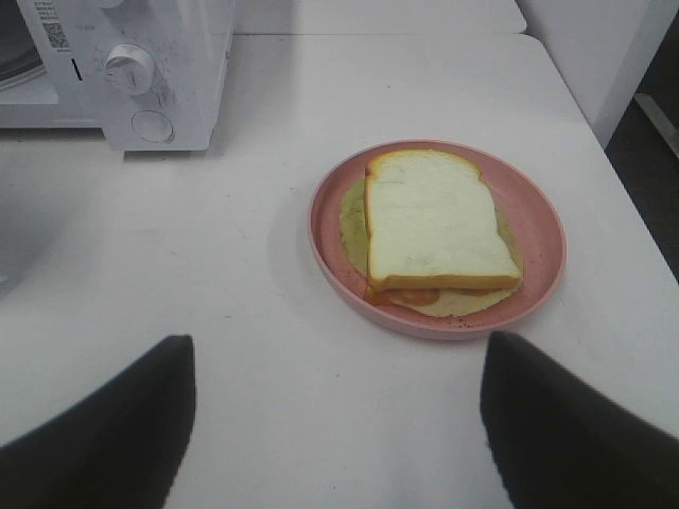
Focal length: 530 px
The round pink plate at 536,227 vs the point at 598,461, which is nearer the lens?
the point at 598,461
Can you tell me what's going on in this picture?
A slice of white bread sits on top of other food on a pink plate, on a white surface with part of a white appliance with a knob behind it, and two dark gripper fingers reach in from the bottom.
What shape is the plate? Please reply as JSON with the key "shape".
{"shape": "round"}
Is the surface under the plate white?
Yes, it's white.
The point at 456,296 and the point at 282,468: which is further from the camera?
the point at 456,296
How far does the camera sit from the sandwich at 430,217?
41.2 centimetres
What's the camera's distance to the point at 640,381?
38.4 centimetres
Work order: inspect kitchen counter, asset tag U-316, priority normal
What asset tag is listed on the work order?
The asset tag listed is U-316.
